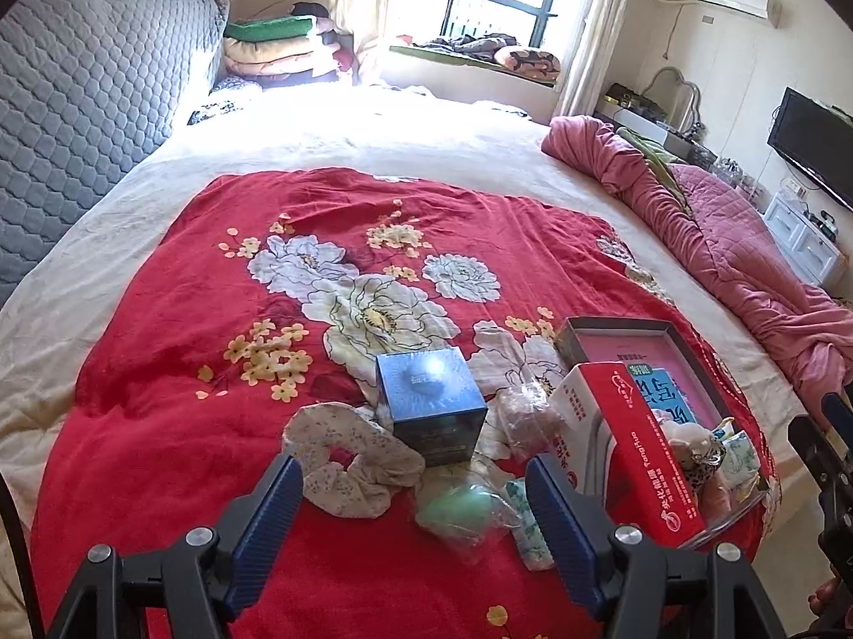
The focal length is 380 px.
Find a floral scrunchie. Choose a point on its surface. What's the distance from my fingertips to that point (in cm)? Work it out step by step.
Where the fingertips would meet: at (416, 458), depth ≈ 13.1 cm
Floral scrunchie: at (354, 465), depth ≈ 27.9 cm
Forward = object depth - fingertip depth = 27.9 - 13.1 = 14.8 cm
Right of the fingertips ≈ -4.8 cm
Down from the fingertips ≈ 4.6 cm
Straight-line distance = √(forward² + right² + down²) = √(14.8² + (-4.8)² + 4.6²) = 16.2 cm
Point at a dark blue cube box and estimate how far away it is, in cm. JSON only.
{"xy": [430, 401], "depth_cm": 28.0}
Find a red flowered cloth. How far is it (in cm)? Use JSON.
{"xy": [188, 361], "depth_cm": 32.6}
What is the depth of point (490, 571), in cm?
25.3
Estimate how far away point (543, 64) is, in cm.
221.1
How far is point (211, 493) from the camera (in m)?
0.25
